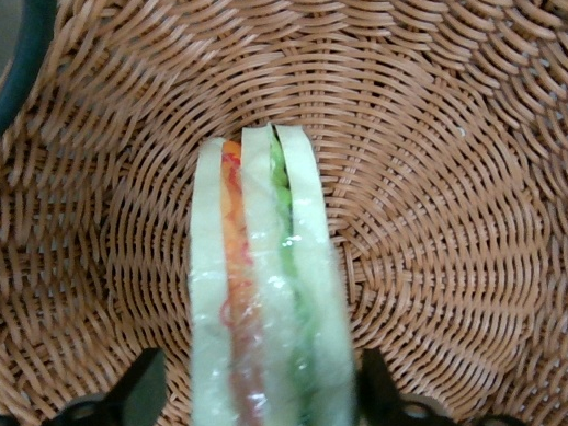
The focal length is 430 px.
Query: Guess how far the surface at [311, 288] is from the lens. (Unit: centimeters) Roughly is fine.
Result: About 14 cm.
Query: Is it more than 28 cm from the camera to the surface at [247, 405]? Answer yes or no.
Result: No.
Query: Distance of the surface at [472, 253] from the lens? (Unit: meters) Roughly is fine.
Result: About 0.19 m.
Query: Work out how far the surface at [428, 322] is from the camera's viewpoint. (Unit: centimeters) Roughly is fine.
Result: About 20 cm.
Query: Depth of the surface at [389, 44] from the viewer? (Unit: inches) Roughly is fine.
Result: About 7 in.
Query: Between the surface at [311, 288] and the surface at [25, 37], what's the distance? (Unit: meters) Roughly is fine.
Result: About 0.11 m.
